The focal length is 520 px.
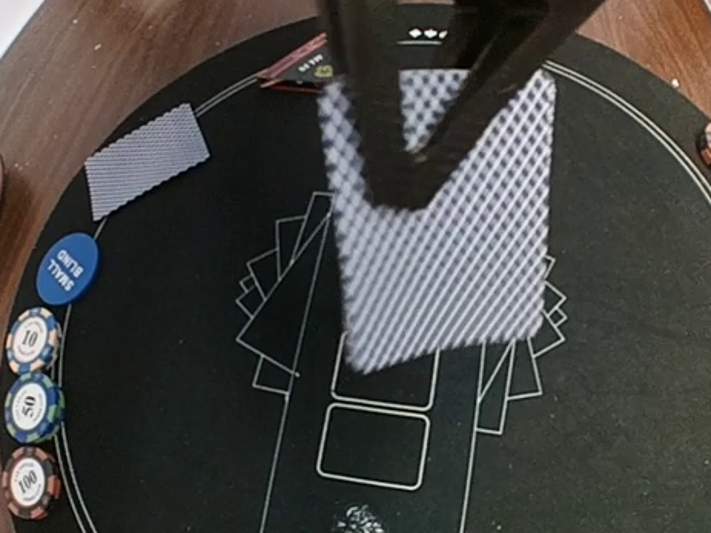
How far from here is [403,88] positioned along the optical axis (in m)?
0.124

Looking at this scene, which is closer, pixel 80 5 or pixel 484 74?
pixel 484 74

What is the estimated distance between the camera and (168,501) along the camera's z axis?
0.707 feet

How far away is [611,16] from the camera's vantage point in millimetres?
337

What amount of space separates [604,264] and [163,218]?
0.246 meters

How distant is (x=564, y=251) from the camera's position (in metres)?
0.247

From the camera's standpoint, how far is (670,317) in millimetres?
222

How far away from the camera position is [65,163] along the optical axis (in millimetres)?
340

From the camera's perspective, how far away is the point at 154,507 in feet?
0.704

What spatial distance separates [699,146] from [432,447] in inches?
9.47

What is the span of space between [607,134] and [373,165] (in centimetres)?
21.8

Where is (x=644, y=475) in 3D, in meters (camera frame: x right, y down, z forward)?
(0.127, 0.090, 0.190)

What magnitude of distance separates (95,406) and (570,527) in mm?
239

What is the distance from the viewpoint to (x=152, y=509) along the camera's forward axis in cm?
21.4

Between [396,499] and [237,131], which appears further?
[237,131]

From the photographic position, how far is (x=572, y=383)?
0.706ft

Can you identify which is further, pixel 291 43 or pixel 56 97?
pixel 56 97

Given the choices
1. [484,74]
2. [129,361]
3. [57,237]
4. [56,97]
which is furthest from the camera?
[56,97]

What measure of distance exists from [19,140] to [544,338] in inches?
16.65

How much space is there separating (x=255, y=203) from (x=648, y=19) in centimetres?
33.1

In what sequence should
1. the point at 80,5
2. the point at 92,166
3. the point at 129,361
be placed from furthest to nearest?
the point at 80,5
the point at 92,166
the point at 129,361

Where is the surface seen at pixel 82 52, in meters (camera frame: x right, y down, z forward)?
(-0.255, -0.203, 0.413)

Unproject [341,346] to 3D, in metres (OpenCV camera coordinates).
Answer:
(-0.007, 0.037, 0.240)
